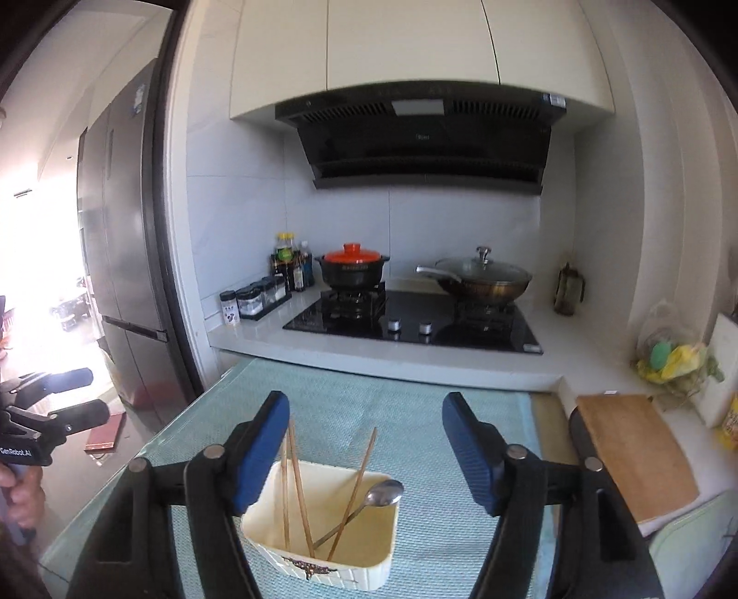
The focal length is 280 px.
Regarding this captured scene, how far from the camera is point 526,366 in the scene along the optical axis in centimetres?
59.4

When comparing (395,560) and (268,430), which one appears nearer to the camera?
(268,430)

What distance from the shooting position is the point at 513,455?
72 mm

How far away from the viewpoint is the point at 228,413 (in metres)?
0.561

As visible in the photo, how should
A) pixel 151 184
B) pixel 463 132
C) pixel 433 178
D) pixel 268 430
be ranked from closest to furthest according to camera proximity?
pixel 268 430, pixel 151 184, pixel 463 132, pixel 433 178

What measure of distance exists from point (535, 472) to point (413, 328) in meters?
0.750

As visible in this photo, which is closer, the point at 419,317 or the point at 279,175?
the point at 419,317

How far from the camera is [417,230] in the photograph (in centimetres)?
108.0

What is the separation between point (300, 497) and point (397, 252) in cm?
100.2

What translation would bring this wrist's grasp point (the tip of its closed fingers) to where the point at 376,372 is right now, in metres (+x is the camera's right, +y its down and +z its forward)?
(0.027, 0.091, 0.546)

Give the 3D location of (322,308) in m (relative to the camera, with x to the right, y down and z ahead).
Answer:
(-0.137, -0.034, 0.926)

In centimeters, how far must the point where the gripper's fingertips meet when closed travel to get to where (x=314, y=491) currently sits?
25.7

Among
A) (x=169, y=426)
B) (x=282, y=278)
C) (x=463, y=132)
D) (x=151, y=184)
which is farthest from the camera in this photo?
(x=282, y=278)

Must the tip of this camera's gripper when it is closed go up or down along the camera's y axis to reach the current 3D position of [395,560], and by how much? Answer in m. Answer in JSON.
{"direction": "down", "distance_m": 0.287}

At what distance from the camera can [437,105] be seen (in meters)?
0.636

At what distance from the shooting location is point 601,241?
0.653 m

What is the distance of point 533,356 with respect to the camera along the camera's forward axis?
631 millimetres

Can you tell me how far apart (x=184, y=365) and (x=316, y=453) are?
25.39 inches

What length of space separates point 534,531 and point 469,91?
0.856m

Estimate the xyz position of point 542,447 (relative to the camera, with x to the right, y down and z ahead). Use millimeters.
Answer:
(344, 248, 429)

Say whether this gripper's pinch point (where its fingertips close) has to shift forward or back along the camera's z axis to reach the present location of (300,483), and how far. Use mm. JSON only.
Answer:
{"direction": "forward", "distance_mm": 170}

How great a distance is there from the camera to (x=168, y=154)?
0.547m

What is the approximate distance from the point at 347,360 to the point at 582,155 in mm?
1114

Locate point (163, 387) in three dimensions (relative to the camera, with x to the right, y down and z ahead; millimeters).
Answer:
(-864, 296, 970)

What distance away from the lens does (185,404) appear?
93.4 cm

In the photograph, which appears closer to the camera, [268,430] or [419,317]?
[268,430]

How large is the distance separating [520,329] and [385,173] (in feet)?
2.366
